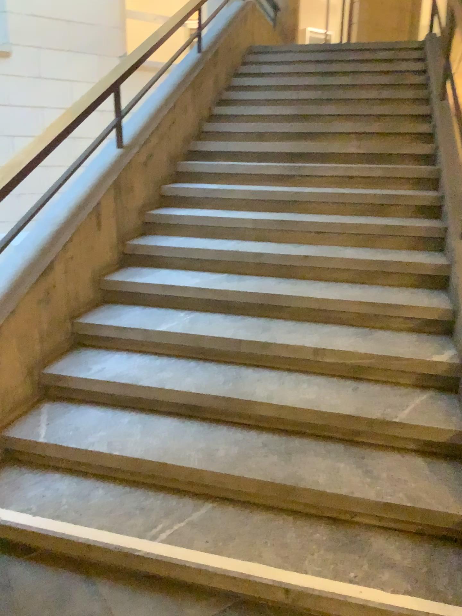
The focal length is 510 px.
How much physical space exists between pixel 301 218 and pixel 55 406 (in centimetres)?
193

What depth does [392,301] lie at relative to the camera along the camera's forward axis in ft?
8.89

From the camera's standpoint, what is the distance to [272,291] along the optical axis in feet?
9.41

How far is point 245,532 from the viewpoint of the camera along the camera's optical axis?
1870mm

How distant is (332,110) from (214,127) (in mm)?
1065

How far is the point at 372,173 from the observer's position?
3.78 metres

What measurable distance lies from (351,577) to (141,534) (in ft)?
2.42

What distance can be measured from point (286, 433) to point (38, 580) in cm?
110

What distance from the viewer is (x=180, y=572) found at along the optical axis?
1.79m

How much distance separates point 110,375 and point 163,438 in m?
0.45

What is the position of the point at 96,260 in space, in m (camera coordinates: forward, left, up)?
(2.97, 0.77, 0.24)

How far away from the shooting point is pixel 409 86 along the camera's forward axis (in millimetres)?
4570

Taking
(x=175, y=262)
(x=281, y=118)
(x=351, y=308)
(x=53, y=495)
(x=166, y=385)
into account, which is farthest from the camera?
(x=281, y=118)

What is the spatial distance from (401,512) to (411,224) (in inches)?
74.7

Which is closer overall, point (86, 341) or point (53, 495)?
point (53, 495)

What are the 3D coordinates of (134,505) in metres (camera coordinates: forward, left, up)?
(2.00, 0.37, -0.79)

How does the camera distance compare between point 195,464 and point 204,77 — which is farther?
point 204,77

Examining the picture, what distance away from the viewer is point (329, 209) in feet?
11.4

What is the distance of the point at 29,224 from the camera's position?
2.61 metres

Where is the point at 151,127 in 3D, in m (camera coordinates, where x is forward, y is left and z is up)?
(3.63, 0.55, 1.23)

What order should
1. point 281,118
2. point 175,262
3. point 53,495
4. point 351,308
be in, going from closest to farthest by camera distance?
point 53,495
point 351,308
point 175,262
point 281,118

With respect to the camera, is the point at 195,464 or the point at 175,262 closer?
the point at 195,464

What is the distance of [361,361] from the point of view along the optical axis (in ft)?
7.93
